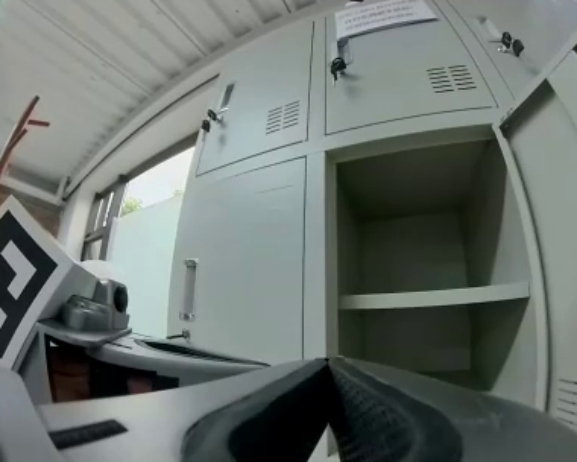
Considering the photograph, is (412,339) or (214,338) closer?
(214,338)

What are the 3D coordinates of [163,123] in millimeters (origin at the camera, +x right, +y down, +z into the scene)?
(-1149, -962, 1919)

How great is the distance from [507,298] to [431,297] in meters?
0.104

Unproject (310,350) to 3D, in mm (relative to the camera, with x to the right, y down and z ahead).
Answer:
(24, 146, 259)

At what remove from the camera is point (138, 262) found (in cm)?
197.4

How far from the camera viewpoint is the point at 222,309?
34.4 cm

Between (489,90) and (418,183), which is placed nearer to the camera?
(489,90)

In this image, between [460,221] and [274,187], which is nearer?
[274,187]

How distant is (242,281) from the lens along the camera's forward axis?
34.0 cm

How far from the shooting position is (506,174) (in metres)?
0.236

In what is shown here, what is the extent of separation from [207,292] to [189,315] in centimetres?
6.0

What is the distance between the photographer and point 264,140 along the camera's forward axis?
0.407 meters

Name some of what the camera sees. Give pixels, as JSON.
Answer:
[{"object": "paper notice", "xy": [383, 12]}]

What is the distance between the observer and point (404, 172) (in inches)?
15.61

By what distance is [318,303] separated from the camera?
272mm

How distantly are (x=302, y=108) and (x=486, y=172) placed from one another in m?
0.349

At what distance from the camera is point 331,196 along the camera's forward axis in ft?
1.056

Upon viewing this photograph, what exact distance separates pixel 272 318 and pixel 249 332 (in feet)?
0.144
